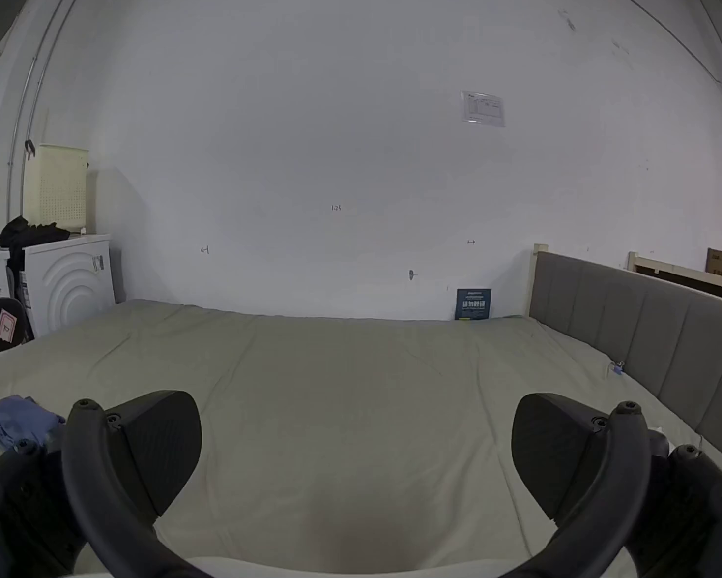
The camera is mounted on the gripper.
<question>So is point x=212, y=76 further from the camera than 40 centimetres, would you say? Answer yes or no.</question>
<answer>yes</answer>
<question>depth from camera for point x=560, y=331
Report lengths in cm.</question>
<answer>Maybe 89 centimetres.</answer>
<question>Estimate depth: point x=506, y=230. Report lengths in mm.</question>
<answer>About 1175 millimetres from the camera.</answer>
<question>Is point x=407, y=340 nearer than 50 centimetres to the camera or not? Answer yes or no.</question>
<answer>no</answer>
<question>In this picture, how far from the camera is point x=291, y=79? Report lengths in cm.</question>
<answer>Roughly 101 centimetres.</answer>
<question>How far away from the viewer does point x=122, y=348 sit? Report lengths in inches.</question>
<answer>Approximately 27 inches.</answer>
